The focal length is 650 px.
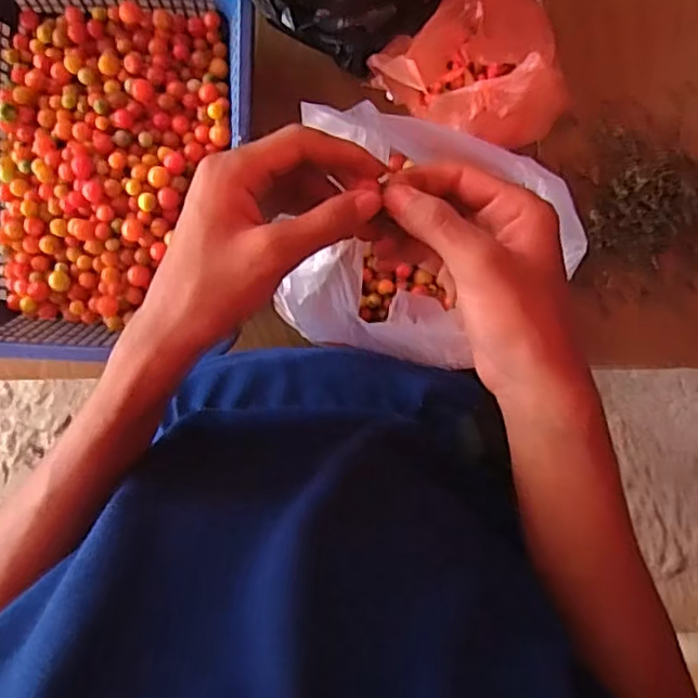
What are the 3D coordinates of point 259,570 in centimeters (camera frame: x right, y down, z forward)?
(-3.6, 8.6, 25.7)

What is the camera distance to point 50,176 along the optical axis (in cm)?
58.0

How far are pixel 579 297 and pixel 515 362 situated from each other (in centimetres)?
37.6

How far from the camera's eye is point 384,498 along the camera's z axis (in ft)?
1.07

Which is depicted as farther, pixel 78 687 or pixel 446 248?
pixel 446 248

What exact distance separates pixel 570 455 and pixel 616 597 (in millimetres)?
74

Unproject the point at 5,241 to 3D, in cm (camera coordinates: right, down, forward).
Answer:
(-33.0, -10.5, 59.1)

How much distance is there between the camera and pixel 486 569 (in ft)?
1.07

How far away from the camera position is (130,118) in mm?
575

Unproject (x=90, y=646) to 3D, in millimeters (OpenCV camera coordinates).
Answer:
(-87, 99, 216)

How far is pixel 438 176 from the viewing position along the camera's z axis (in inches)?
12.66

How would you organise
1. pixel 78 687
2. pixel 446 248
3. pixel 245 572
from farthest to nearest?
1. pixel 446 248
2. pixel 245 572
3. pixel 78 687

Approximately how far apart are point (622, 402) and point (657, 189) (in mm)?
921

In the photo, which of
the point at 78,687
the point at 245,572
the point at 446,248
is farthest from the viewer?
the point at 446,248

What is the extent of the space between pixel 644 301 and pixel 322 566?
51.3 centimetres

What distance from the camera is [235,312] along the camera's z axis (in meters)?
0.29

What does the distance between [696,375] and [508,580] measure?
51.37 inches

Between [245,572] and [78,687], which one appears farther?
[245,572]

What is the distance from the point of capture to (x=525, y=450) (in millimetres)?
338

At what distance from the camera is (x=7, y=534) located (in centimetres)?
31.3

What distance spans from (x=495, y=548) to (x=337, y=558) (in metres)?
0.11

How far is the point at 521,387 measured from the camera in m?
0.32
